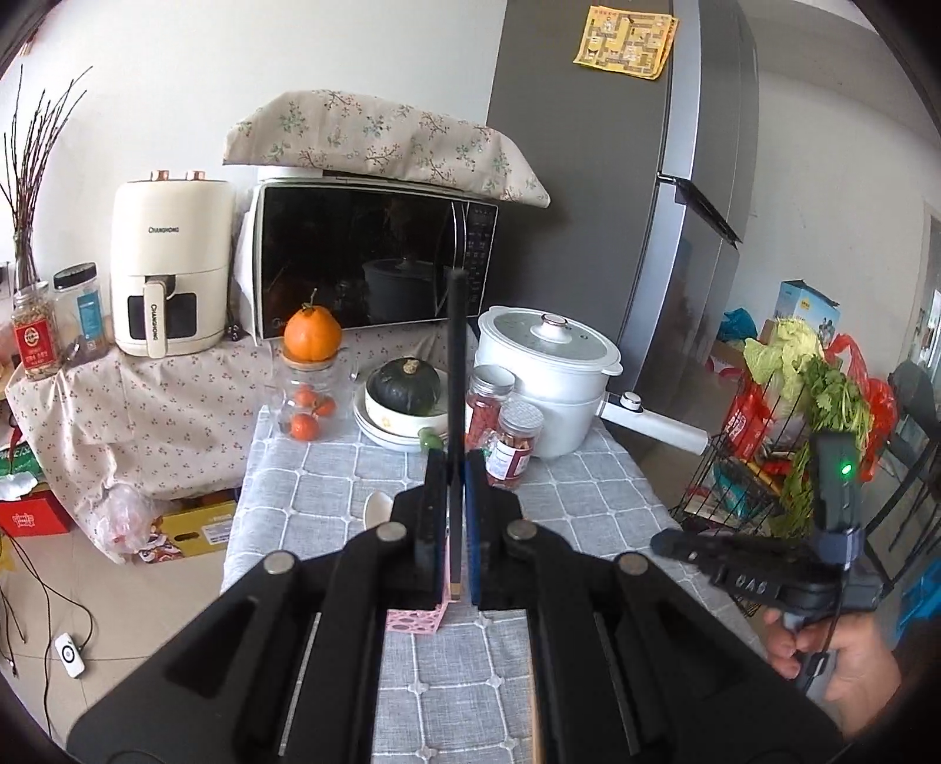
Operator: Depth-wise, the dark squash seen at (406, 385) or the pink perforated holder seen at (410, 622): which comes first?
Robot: the pink perforated holder
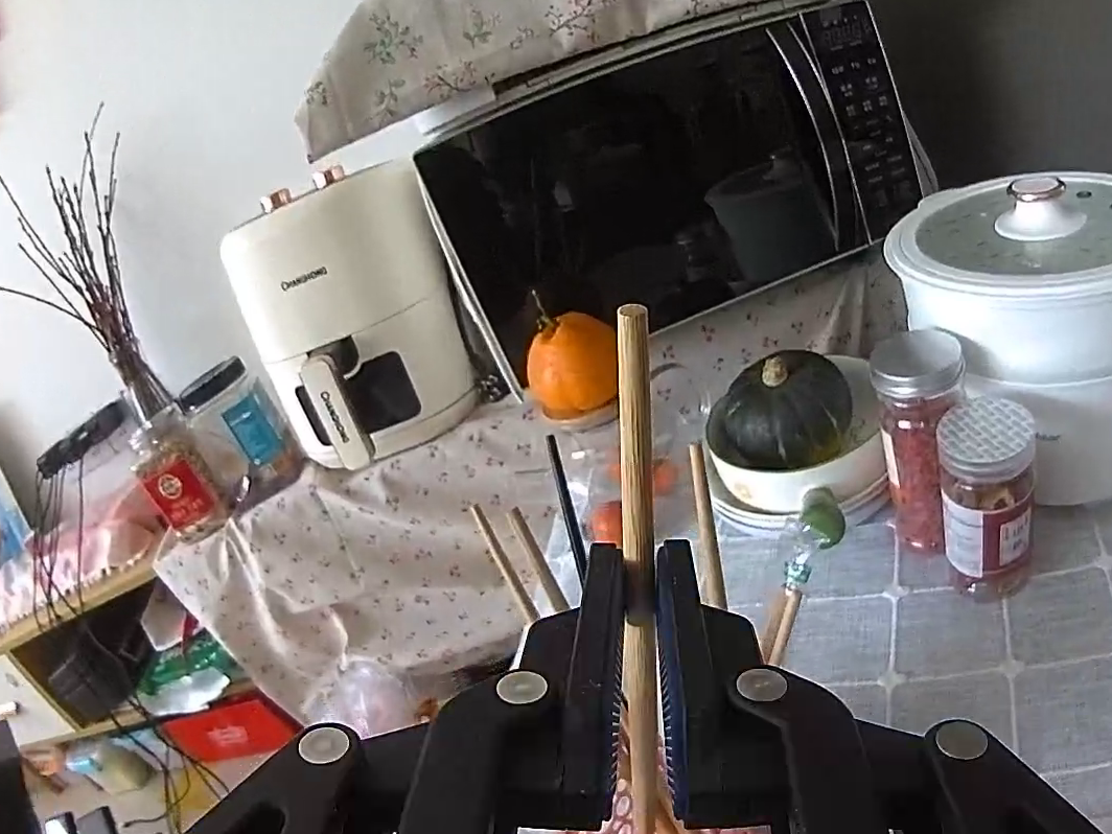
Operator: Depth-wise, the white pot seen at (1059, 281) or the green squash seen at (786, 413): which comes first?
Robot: the white pot
